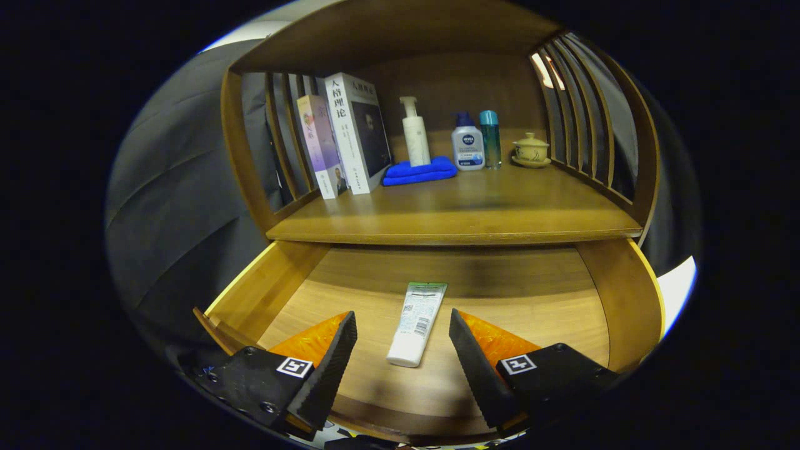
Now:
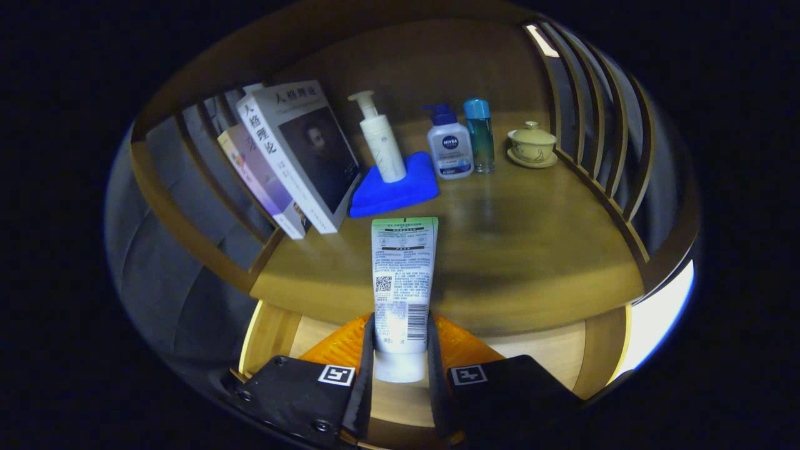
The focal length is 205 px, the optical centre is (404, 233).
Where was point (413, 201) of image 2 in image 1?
[437, 177]
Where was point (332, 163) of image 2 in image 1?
[376, 144]
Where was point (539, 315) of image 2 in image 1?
[547, 227]
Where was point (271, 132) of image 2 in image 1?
[346, 102]
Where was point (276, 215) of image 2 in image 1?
[320, 171]
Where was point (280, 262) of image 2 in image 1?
[309, 211]
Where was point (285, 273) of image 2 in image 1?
[312, 218]
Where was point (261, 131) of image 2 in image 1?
[339, 100]
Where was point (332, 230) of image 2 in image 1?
[366, 191]
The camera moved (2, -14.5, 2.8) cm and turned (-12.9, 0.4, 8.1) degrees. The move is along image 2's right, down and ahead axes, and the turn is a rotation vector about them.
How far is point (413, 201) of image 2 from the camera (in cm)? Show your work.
In image 1: (437, 177)
Lens distortion: too large to triangulate
Depth by eye ≈ 28.8 cm
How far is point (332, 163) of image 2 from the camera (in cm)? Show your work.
In image 1: (376, 144)
Lens distortion: too large to triangulate
Depth by eye ≈ 29.0 cm
